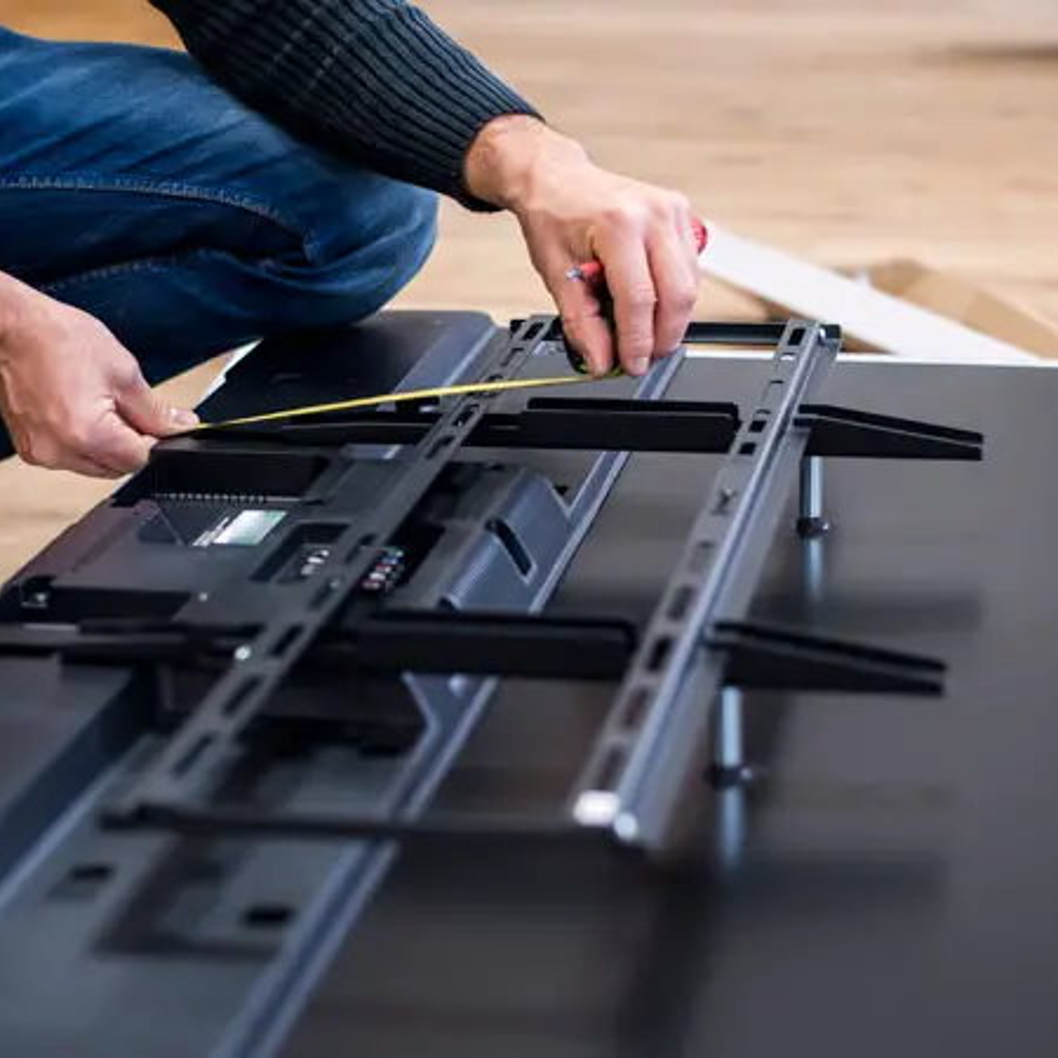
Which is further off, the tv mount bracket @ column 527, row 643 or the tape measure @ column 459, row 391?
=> the tape measure
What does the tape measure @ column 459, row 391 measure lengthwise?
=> 0.37 m
